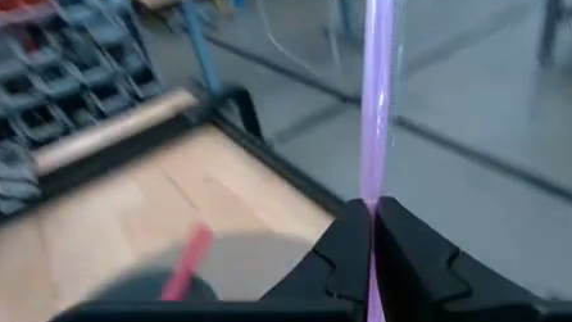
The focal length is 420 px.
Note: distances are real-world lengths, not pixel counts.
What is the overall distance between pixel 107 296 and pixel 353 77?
2367mm

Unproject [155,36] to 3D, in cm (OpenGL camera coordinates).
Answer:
(-117.9, 114.2, -387.3)

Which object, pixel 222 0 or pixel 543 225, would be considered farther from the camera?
pixel 222 0

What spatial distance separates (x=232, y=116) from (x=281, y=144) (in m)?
1.429

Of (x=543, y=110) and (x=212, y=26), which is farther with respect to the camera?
(x=212, y=26)

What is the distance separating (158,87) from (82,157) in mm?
1683

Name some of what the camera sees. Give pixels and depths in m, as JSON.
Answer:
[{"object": "thin pale-pink utensil", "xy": [376, 63], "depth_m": 0.112}]

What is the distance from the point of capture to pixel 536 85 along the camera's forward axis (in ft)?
7.015

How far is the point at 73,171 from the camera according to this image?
68.5 cm

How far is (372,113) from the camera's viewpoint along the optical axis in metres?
0.115

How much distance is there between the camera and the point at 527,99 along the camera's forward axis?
204.9 cm

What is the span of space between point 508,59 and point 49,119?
2.546m

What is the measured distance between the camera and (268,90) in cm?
266.4

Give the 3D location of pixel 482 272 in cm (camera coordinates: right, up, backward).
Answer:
(3.1, -1.8, -6.4)

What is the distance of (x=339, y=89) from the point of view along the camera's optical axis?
250.8 cm

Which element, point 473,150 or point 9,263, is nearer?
point 9,263

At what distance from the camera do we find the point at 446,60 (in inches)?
100.43

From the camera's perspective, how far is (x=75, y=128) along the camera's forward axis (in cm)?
213.7
